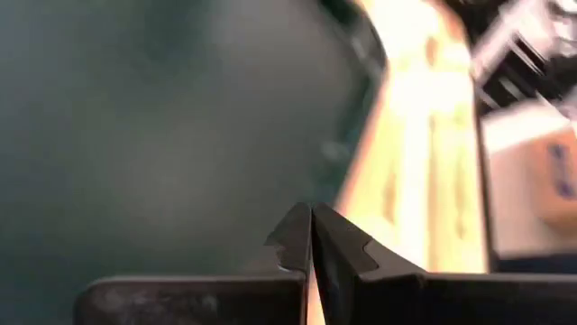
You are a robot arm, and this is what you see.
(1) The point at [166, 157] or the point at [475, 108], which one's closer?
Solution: The point at [166, 157]
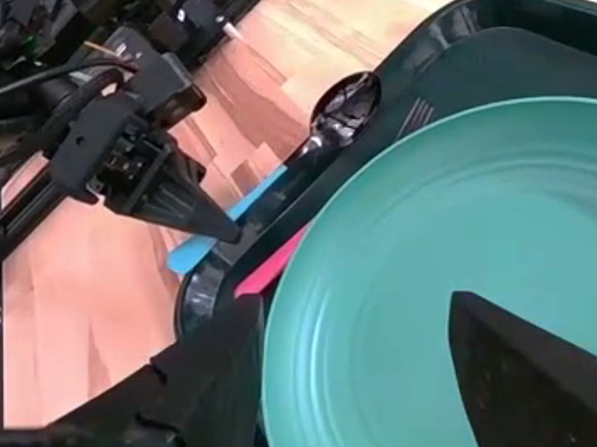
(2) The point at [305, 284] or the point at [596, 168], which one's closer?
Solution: The point at [596, 168]
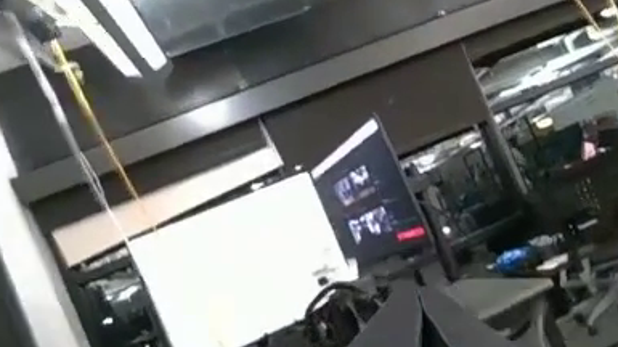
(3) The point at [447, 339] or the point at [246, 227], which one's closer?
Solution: The point at [447, 339]
